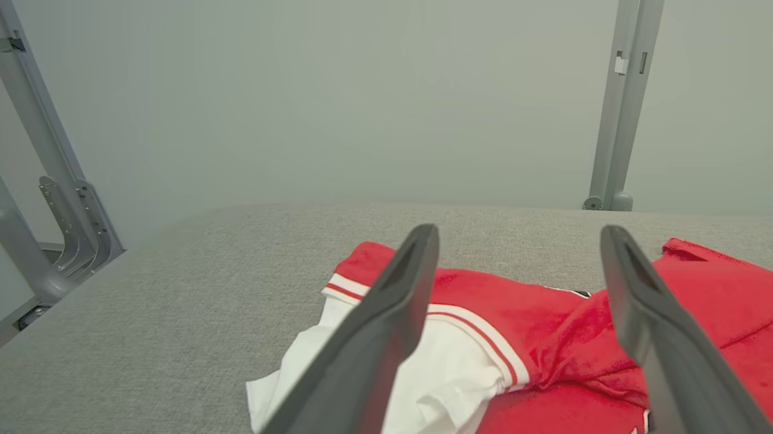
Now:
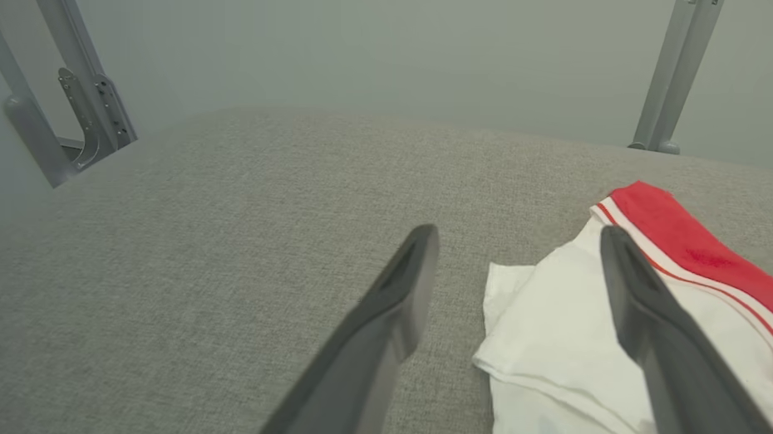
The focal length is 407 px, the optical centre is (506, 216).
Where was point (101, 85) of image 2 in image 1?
[82, 189]
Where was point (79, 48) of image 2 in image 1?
[61, 157]
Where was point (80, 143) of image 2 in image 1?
[60, 245]
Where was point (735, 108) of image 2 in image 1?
[674, 158]
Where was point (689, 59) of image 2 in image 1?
[626, 121]
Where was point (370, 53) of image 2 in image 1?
[340, 141]
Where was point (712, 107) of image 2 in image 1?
[654, 159]
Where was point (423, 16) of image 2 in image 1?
[386, 105]
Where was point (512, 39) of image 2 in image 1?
[468, 118]
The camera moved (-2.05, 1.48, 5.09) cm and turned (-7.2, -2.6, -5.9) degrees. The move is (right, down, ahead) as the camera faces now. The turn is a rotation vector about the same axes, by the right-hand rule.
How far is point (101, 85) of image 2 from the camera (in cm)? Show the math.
In image 1: (82, 189)
Lens distortion: too large to triangulate
Depth by eye ≈ 71.4 cm
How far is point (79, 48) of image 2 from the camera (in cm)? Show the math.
In image 1: (61, 157)
Lens distortion: too large to triangulate
Depth by eye ≈ 67.5 cm
